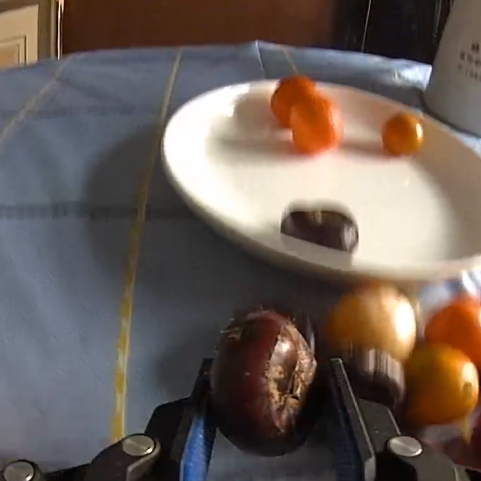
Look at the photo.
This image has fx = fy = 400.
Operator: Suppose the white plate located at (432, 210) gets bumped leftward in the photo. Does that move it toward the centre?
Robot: yes
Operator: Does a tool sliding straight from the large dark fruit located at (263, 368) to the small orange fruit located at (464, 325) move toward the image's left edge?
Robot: no
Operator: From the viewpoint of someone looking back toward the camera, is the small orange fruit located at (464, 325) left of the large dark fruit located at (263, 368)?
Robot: yes
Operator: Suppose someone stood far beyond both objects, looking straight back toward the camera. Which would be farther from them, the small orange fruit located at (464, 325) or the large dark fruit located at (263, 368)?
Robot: the large dark fruit
